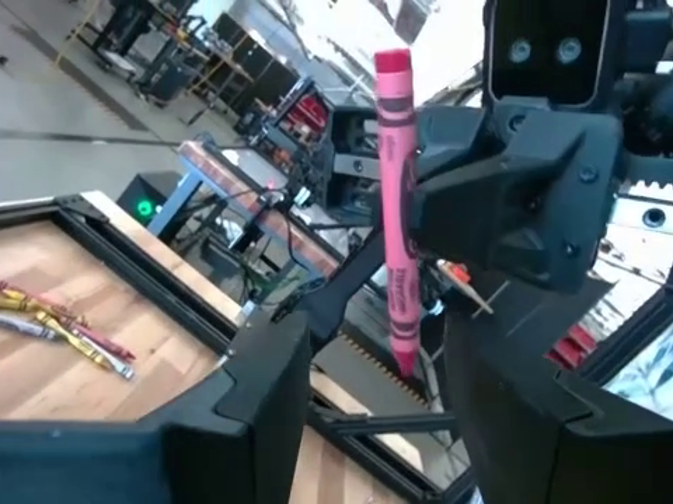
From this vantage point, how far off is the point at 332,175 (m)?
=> 0.23 m
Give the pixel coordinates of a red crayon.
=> 396,210
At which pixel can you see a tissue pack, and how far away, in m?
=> no tissue pack in view
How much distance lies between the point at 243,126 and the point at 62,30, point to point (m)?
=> 2.17 m
